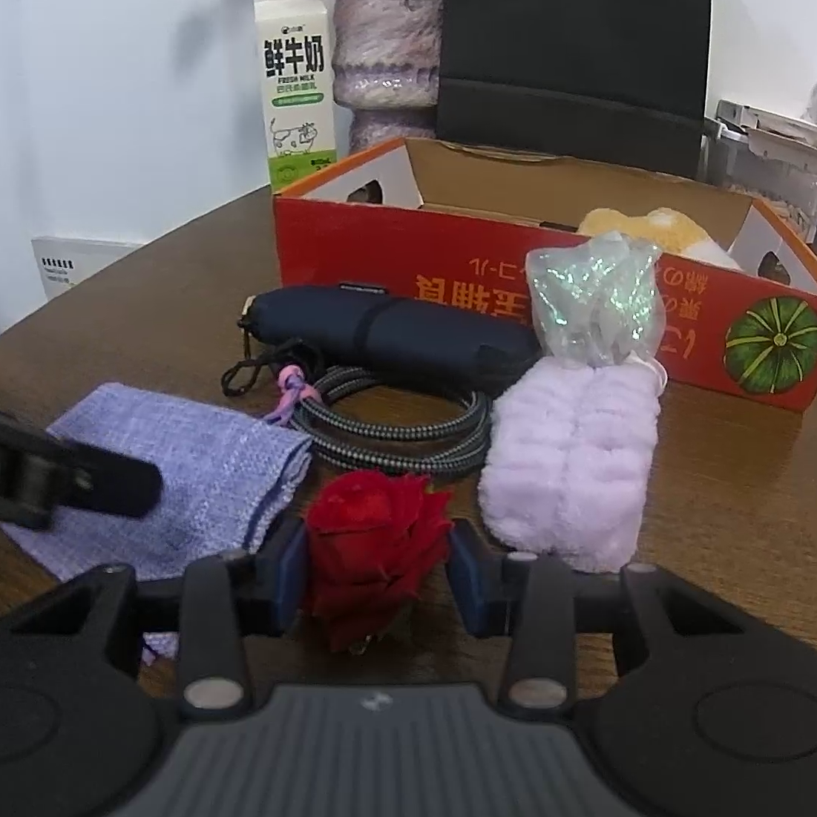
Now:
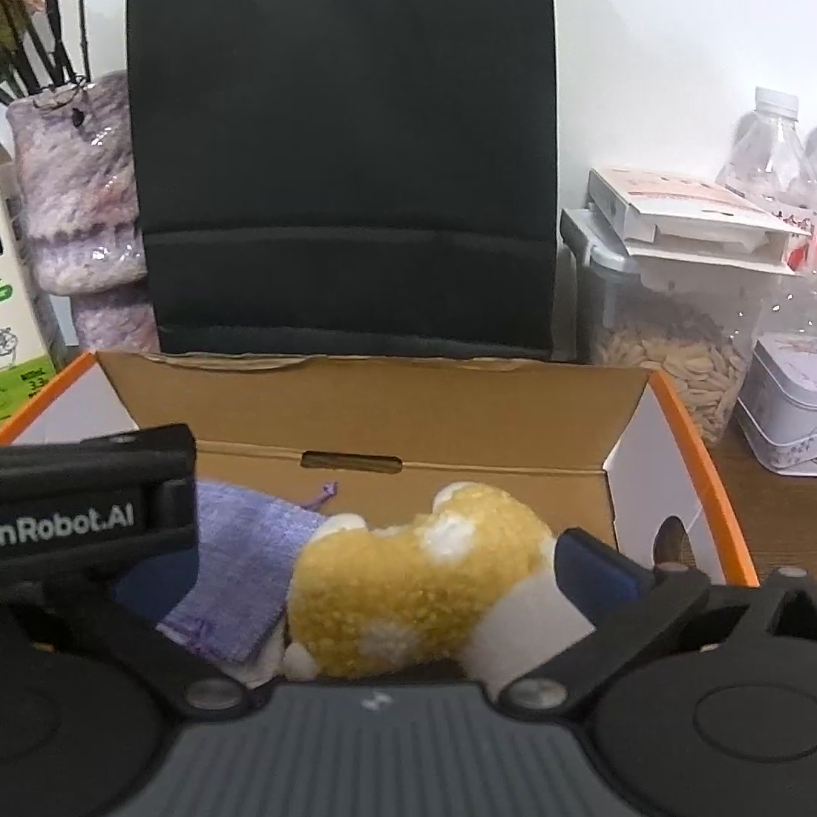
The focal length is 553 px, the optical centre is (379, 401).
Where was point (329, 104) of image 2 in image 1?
[582, 23]
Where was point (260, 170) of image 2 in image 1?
[532, 52]
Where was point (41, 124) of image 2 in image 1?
out of view
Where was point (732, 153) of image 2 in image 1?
[809, 104]
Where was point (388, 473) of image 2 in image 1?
hidden
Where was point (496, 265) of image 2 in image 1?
[669, 128]
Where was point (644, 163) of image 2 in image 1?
[753, 102]
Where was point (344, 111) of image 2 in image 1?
[591, 29]
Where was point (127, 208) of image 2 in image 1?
[429, 59]
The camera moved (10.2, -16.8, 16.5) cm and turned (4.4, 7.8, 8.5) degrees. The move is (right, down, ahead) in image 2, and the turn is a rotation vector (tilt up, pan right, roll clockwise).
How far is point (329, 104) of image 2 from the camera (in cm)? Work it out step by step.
Match in image 1: (582, 23)
Lens distortion: too large to triangulate
Depth by eye ≈ 25.8 cm
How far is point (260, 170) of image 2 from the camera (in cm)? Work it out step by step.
Match in image 1: (532, 52)
Lens distortion: too large to triangulate
Depth by eye ≈ 28.7 cm
